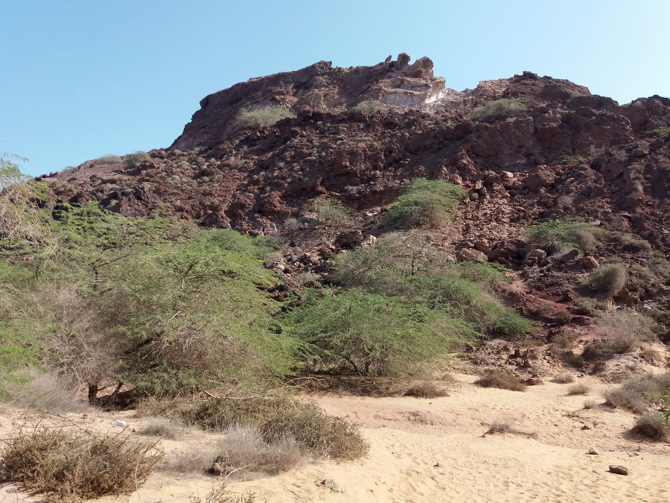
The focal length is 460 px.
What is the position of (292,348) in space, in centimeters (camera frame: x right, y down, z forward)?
(-89, 206, 970)

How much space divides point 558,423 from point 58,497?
7861 millimetres

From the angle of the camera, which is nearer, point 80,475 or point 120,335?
point 80,475

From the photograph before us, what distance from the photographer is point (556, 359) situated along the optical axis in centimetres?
1248

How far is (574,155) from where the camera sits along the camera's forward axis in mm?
24406

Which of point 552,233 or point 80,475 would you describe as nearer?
point 80,475

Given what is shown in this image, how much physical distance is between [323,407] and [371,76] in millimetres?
34528

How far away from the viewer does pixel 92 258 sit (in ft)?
29.1

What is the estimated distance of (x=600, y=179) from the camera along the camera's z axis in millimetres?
22312

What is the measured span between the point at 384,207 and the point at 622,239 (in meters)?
10.8

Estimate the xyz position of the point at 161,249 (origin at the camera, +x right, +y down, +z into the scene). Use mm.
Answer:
(-3512, -43, 9211)

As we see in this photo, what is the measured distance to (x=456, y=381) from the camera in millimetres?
11016

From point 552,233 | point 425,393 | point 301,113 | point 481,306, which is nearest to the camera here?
point 425,393

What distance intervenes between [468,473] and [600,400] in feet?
17.4

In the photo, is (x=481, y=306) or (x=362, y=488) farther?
(x=481, y=306)

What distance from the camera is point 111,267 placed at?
341 inches

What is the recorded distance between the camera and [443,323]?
11.3 metres

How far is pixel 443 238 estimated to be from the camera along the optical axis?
66.2ft

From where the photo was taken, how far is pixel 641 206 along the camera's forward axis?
2014 cm

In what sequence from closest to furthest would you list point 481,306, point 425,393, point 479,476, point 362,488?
point 362,488 < point 479,476 < point 425,393 < point 481,306

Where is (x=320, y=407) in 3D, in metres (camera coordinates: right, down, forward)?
(-0.22, 2.28, 6.66)

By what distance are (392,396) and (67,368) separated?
20.1 feet

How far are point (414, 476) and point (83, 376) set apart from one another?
526cm
